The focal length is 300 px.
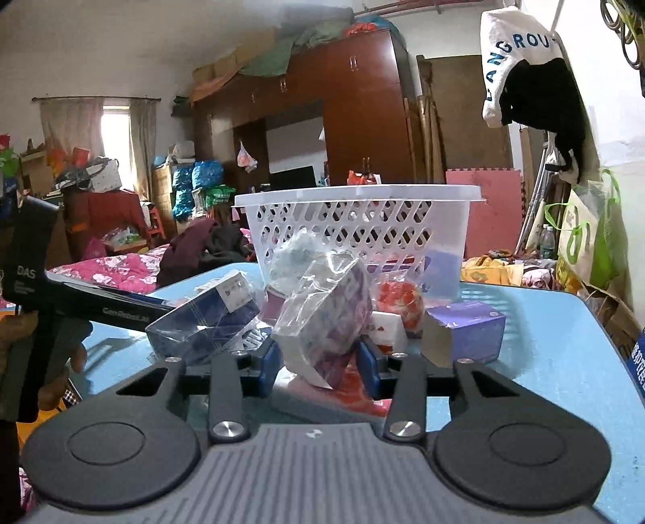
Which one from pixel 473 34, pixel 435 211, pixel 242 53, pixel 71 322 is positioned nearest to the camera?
pixel 71 322

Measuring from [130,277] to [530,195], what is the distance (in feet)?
10.131

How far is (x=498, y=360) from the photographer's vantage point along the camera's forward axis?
195mm

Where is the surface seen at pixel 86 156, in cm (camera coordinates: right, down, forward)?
(-252.0, -122.9, 235.9)

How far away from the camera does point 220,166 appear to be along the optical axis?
3177 mm

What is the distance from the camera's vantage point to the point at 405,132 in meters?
2.191

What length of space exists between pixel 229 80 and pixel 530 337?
3.725 metres

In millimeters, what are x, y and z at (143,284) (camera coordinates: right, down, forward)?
(-866, 69, 1308)

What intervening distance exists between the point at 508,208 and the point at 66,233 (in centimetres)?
422.2

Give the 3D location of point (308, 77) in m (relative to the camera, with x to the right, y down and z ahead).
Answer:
(-0.096, -1.832, 2.446)

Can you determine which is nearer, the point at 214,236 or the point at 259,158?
the point at 214,236

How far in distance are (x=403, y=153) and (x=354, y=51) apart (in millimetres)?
1070

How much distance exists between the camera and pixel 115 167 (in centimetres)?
257.7

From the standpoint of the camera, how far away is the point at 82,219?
2259mm

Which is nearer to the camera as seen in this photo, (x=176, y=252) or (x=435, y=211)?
(x=435, y=211)

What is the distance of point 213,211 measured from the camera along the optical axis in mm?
3070

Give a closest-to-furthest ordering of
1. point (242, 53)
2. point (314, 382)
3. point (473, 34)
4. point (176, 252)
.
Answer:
point (314, 382) < point (176, 252) < point (473, 34) < point (242, 53)

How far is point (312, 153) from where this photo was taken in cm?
314.8

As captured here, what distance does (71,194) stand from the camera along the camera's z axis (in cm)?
216.9

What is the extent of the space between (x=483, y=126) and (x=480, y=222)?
0.919 meters

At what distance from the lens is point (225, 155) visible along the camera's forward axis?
10.641ft

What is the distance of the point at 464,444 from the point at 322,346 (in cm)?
8.7

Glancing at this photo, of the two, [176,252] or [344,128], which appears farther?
[344,128]
